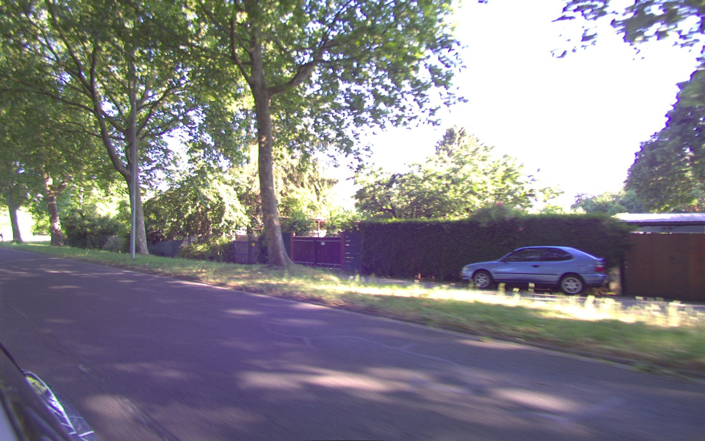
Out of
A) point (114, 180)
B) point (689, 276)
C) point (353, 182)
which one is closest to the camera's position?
point (689, 276)

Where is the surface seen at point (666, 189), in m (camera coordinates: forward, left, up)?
(25.52, -22.30, 2.01)

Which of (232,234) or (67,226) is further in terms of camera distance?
(67,226)

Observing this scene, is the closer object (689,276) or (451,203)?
(689,276)

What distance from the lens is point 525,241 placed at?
12690mm

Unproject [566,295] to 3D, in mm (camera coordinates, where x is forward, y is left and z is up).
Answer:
(10313, -6162, -2088)

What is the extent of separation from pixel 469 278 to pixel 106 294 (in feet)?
33.4

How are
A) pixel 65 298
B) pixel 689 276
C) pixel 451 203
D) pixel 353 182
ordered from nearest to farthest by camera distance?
pixel 65 298, pixel 689 276, pixel 451 203, pixel 353 182

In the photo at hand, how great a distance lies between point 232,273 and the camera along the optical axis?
10.6 meters

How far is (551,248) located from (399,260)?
6392 mm

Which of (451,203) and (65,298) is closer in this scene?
(65,298)

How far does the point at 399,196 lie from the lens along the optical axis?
20.4 metres

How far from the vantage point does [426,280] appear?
1549 cm

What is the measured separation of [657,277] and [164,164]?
2265cm

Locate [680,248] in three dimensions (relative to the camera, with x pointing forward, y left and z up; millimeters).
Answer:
(10167, -9266, -802)

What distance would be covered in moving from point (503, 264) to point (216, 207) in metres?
20.6

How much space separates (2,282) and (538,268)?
614 inches

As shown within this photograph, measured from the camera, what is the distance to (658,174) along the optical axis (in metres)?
25.4

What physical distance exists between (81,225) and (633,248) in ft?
160

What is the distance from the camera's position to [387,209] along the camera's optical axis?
1972cm

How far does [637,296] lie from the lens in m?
10.8

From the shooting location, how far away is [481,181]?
56.3ft

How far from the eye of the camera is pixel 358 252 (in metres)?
17.7
